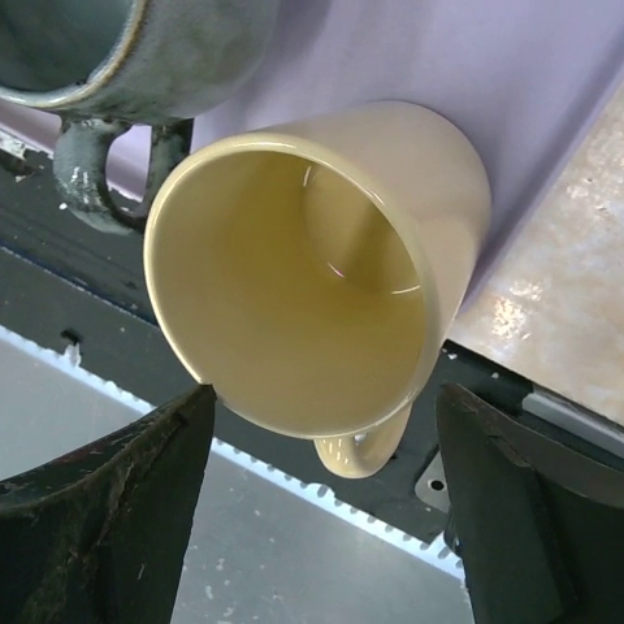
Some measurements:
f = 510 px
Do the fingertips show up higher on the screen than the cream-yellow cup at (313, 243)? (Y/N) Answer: N.
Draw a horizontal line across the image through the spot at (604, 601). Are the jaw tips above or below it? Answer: In the image, the jaw tips are above the spot at (604, 601).
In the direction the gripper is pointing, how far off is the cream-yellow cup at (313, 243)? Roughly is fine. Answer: The axial distance from the jaws to the cream-yellow cup at (313, 243) is 8 cm.
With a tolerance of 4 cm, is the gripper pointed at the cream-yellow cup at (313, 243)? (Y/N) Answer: Y
